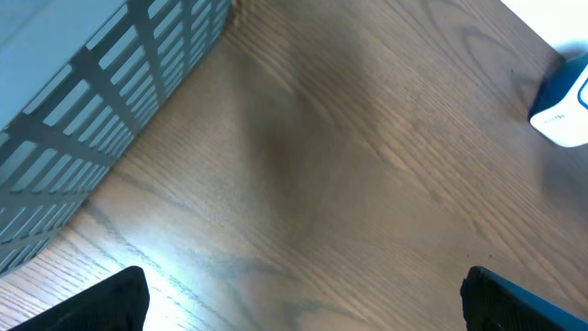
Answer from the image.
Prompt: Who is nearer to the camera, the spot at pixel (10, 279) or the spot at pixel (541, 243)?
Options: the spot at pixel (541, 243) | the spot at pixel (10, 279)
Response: the spot at pixel (10, 279)

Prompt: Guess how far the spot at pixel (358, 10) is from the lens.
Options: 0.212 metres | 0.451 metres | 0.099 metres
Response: 0.451 metres

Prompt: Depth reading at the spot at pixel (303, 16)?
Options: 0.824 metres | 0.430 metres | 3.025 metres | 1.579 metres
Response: 0.430 metres

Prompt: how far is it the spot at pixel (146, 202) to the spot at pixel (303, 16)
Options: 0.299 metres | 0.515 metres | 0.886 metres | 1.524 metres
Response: 0.299 metres

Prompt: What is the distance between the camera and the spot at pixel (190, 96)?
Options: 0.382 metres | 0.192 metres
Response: 0.382 metres

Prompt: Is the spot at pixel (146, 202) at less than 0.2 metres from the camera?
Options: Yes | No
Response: No

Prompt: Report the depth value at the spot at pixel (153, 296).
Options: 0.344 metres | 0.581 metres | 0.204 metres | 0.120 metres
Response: 0.344 metres

